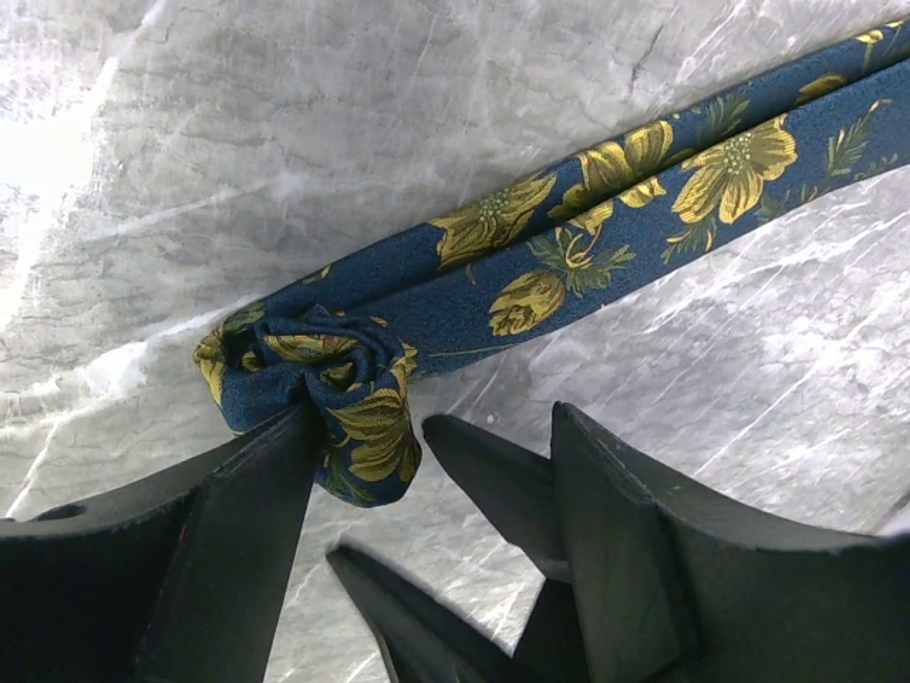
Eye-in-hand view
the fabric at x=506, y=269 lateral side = right
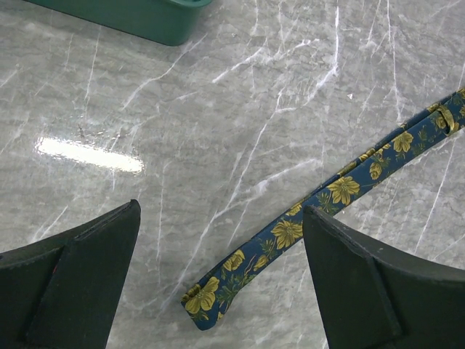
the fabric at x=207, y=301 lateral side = left
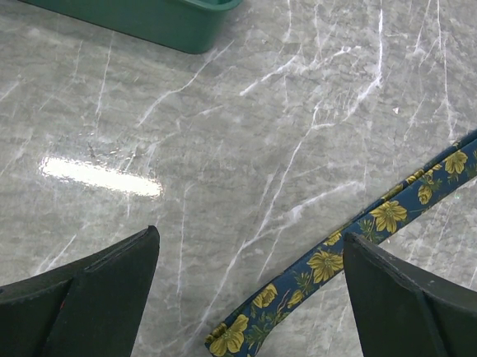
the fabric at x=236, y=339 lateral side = left
